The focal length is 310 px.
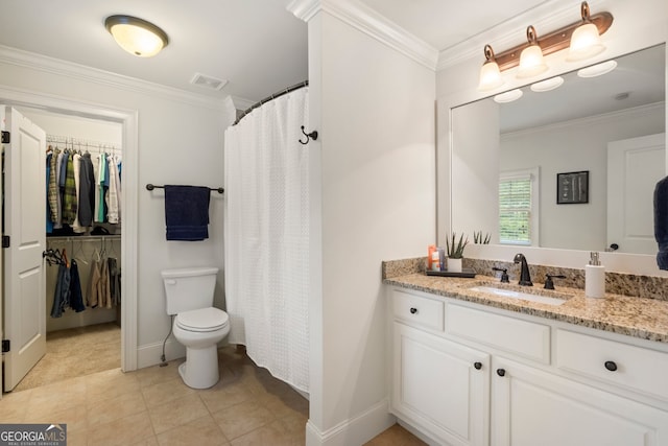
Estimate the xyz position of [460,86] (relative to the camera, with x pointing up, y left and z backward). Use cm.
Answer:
(88, -82, -201)

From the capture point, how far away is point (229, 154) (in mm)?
2488

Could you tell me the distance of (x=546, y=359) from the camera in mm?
1211

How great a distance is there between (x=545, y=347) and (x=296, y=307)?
1203mm

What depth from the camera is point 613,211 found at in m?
1.54

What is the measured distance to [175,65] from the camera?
7.34 feet

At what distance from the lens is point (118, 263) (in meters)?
3.48

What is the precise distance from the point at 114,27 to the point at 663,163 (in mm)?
2810

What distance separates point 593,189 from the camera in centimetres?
161

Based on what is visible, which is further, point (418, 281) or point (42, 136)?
point (42, 136)

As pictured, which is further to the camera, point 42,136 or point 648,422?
point 42,136

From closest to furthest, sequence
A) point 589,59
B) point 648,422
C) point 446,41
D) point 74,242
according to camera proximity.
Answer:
1. point 648,422
2. point 589,59
3. point 446,41
4. point 74,242

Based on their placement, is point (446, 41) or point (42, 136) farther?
point (42, 136)

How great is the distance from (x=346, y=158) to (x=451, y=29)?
1.02 m

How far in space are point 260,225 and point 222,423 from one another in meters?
1.20

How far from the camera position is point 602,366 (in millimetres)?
1083

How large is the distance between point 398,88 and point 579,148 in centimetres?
103

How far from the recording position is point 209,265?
9.25ft

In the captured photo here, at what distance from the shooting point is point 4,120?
208cm

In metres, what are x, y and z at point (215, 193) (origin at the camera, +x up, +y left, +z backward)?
(0.27, 1.10, -2.88)

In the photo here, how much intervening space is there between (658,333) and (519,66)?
1.42 metres

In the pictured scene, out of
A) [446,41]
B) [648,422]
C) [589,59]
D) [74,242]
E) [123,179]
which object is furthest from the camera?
[74,242]

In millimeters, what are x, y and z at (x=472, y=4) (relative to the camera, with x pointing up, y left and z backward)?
(1125, -713, -1604)
